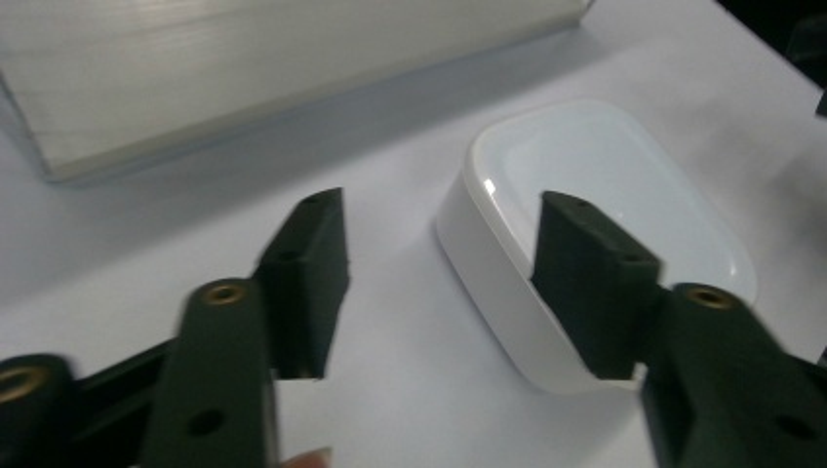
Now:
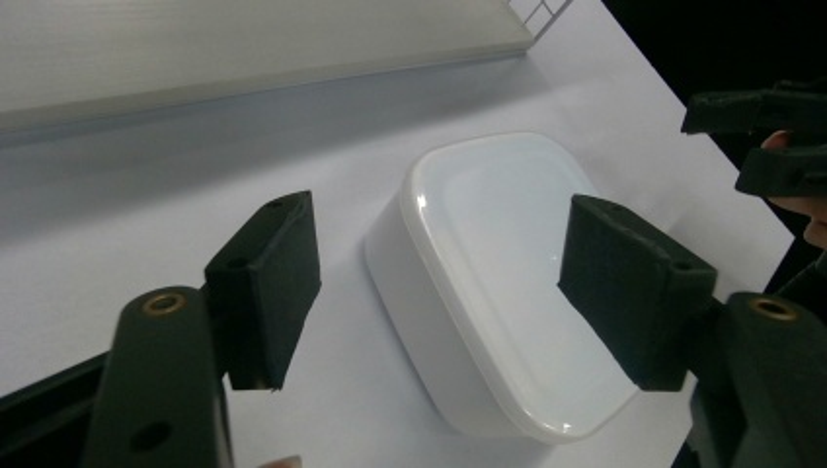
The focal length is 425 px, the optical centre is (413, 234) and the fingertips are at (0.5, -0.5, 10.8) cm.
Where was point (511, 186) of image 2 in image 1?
[570, 150]
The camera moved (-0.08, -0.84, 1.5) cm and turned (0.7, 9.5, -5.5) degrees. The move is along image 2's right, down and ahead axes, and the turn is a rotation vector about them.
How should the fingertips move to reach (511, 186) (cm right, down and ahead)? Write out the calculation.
In image 1: (570, 150)
Lens distortion: small, but the parallax is too slight for a reliable depth
Depth ≈ 18.8 cm
Right of the camera = (x - centre x) · depth / focal length = (511 - 413) · 18.8 / 425 = 4.3 cm
Down from the camera = (y - centre y) · depth / focal length = (186 - 234) · 18.8 / 425 = -2.1 cm
Offset = (right, down, depth) - fingertips = (4.3, -2.1, 18.8) - (0.5, -0.5, 10.8) = (3.8, -1.6, 8.0) cm
Between the fingers? no
